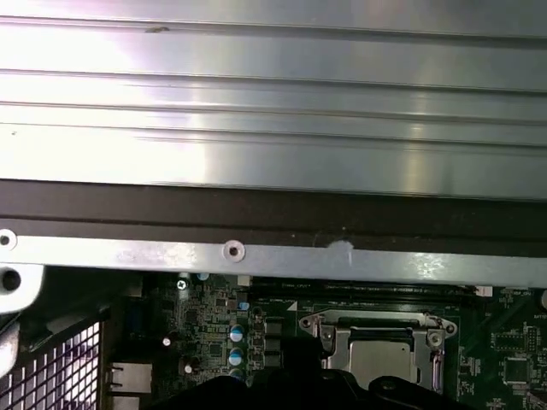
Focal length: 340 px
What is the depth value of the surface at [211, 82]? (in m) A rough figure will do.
0.25 m
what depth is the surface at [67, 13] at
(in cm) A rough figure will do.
25 cm
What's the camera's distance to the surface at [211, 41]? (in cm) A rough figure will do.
25 cm
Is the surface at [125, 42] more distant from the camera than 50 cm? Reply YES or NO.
NO
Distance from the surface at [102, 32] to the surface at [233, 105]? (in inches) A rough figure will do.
4 in
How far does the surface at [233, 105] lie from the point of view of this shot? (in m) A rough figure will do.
0.25 m
